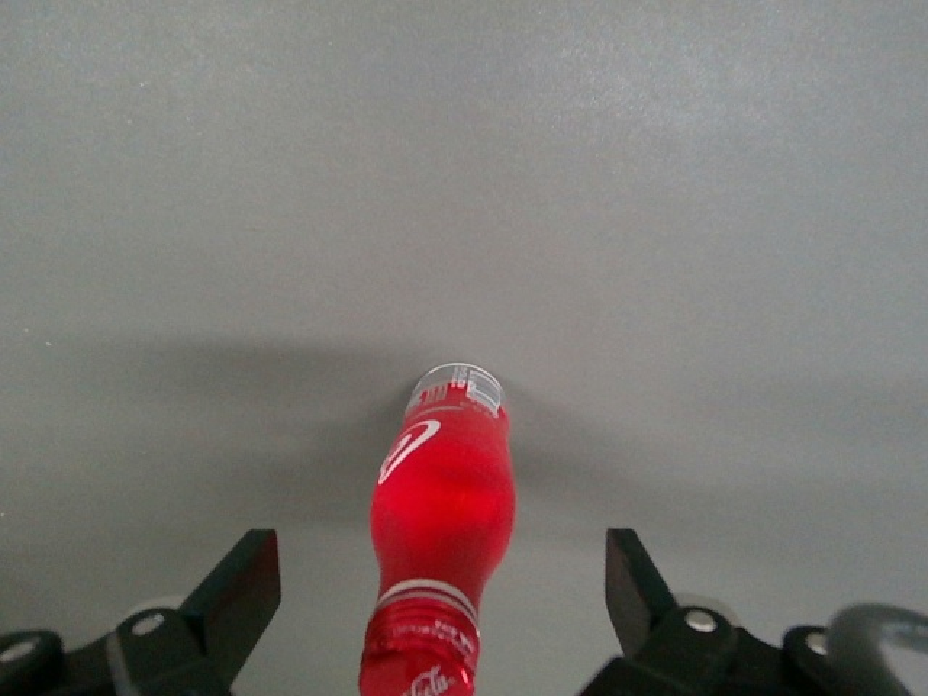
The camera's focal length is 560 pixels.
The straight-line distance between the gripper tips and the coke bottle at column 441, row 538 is 12 mm.
